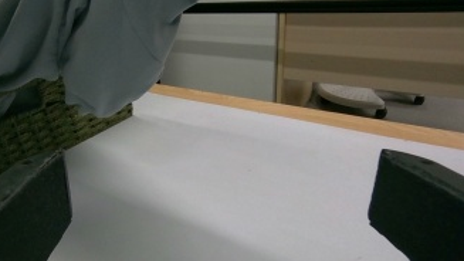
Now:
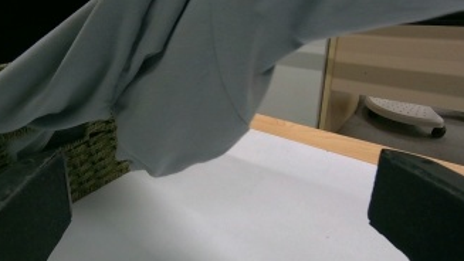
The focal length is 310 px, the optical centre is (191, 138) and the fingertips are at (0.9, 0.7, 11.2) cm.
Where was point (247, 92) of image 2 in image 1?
[154, 35]
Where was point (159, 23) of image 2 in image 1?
out of view
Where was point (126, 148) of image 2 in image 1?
[72, 90]
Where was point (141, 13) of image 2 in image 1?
out of view
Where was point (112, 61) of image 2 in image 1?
[52, 18]
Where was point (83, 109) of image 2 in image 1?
[32, 66]
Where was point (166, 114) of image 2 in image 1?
[98, 58]
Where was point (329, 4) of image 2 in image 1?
out of view
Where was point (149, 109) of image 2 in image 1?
[85, 56]
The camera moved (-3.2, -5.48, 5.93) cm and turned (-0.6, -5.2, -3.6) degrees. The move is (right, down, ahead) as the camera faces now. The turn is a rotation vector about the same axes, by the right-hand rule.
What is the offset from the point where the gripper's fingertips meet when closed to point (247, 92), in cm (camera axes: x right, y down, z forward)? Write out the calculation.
In image 1: (154, 35)
Lens distortion: small
With the camera's turn undone = (154, 35) rotated by (0.6, 5.2, 3.6) degrees = (189, 31)
Parallax in y = 31 - 92 = -61 px
Pixels from centre = 31 - 138 = -107 px
Depth = (focal length × move down - pixels from centre × move ahead) / parallax = (310 × (-5.48) - (-107) × 5.93) / (-61) = (-1698.8 - (-634.51)) / (-61) = -1064.29 / (-61) = 17.4 cm
Right of the camera = (x - centre x) × depth / focal length = (247 - 191) × 17.4 / 310 = 3.1 cm
Down from the camera = (y - centre y) × depth / focal length = (92 - 138) × 17.4 / 310 = -2.6 cm
Offset = (right, down, depth) - fingertips = (3.1, -2.6, 17.4) - (0.9, 0.7, 11.2) = (2.2, -3.3, 6.2) cm
Between the fingers? no
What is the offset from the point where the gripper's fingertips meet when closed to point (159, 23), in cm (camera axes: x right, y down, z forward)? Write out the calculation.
In image 1: out of view, so can't triangulate
Depth ≈ 16.8 cm
Right of the camera = (x - centre x) × depth / focal length = (159 - 191) × 16.8 / 310 = -1.7 cm
Down from the camera = (y - centre y) × depth / focal length = (23 - 138) × 16.8 / 310 = -6.2 cm
Offset = (right, down, depth) - fingertips = (-1.7, -6.2, 16.8) - (0.9, 0.7, 11.2) = (-2.6, -6.9, 5.6) cm
Between the fingers? no
